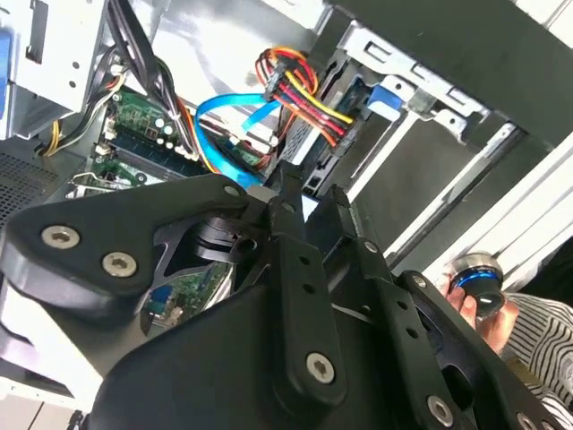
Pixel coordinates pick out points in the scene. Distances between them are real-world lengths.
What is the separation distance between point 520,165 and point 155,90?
237 mm

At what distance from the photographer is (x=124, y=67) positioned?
0.280m

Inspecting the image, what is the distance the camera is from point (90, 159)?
1.206ft

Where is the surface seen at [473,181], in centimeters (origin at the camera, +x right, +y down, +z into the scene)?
(10.2, -1.7, 19.2)

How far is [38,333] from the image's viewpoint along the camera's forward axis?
0.218 ft

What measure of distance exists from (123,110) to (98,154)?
5.8cm

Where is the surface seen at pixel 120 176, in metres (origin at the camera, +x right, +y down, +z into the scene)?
(-0.171, -0.039, 0.369)

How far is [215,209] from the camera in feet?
0.326

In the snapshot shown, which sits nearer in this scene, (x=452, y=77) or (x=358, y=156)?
(x=452, y=77)

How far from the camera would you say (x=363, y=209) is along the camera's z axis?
328 mm

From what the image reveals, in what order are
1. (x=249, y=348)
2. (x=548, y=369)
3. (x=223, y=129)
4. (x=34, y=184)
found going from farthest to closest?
(x=548, y=369) > (x=34, y=184) > (x=223, y=129) > (x=249, y=348)

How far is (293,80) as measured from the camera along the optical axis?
0.181m

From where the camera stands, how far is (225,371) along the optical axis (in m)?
0.062

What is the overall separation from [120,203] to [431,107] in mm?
160

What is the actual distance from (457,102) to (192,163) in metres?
0.248

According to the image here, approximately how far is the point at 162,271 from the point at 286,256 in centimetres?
3.2

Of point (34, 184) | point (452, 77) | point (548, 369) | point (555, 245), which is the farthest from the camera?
point (548, 369)

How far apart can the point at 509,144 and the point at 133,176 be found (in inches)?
13.07

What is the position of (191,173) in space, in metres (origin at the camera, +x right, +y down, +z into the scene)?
(-0.089, -0.038, 0.339)

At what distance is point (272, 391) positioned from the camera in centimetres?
6.3

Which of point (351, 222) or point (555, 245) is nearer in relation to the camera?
point (351, 222)

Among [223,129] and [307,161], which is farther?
[223,129]

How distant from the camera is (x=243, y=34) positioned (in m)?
0.306
